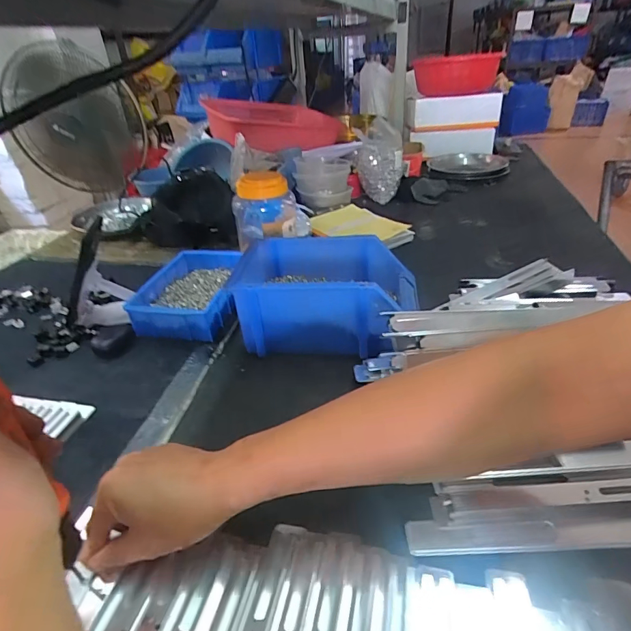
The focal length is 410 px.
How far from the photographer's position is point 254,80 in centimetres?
124.4

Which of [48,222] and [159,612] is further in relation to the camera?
[48,222]

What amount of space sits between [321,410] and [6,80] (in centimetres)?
150.9

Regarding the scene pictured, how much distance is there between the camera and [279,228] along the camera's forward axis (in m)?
0.692

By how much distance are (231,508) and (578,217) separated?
0.850 metres

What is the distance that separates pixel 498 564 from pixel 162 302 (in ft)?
1.800

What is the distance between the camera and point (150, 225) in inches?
34.31

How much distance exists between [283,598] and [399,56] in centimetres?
146.9

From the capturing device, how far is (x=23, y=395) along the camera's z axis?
1.711ft

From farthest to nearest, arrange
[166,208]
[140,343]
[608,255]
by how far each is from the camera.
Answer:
[166,208] > [608,255] > [140,343]

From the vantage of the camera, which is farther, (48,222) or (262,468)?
(48,222)

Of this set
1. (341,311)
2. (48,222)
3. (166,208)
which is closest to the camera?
(341,311)

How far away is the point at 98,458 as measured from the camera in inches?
17.53

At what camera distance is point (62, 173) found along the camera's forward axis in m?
1.282

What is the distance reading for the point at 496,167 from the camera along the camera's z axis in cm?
110.2

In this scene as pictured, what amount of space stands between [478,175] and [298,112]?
52.9 cm

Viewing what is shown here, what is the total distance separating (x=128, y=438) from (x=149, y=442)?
0.026m

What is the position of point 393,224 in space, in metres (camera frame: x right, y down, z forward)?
(0.159, -0.185, 0.841)

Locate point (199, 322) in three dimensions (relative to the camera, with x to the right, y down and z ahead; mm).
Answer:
(-165, 10, 585)

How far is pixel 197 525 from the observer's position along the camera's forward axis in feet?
1.004

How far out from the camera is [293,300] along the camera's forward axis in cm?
50.2

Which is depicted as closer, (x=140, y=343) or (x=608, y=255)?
(x=140, y=343)

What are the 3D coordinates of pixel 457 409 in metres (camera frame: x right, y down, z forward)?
(0.098, 0.064, 0.284)
